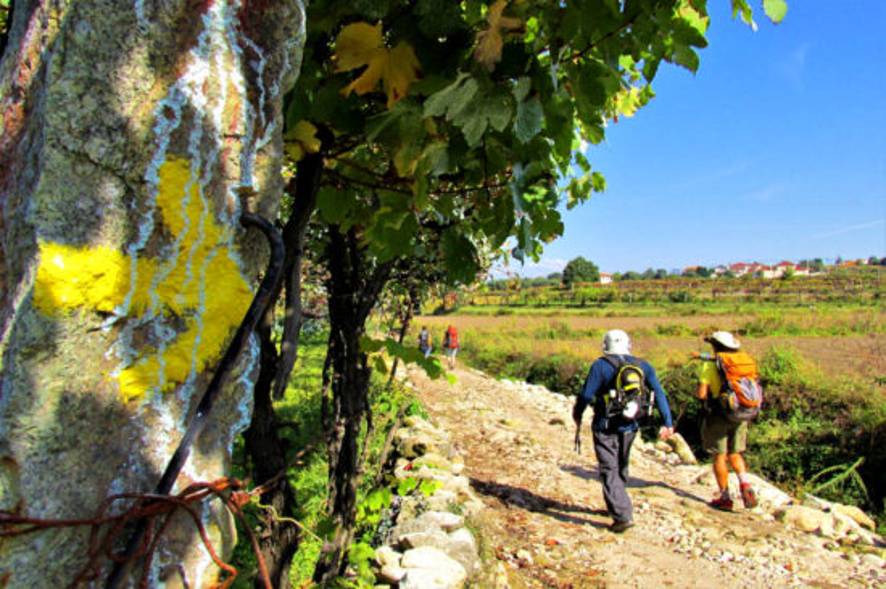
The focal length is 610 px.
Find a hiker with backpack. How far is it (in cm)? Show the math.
Position in the image: (619, 417)
Opposite edges: (616, 531), (621, 330)
Size in pixels = √((621 − 616)² + (531 − 330)²) = 201 px
True size ≈ 157.1 cm
Distance from the camera = focal length × true size / size in pixels = 610 × 157.1 / 201 = 476.8 cm
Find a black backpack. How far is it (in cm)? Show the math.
Position in the image: (627, 391)
Opposite edges: (622, 356), (632, 420)
Size in pixels = √((632 − 622)² + (420 − 356)²) = 65 px
True size ≈ 49.8 cm
Distance from the camera = focal length × true size / size in pixels = 610 × 49.8 / 65 = 467.4 cm
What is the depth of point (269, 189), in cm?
157.0
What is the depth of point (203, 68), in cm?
147.3
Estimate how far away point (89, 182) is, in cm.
140.4
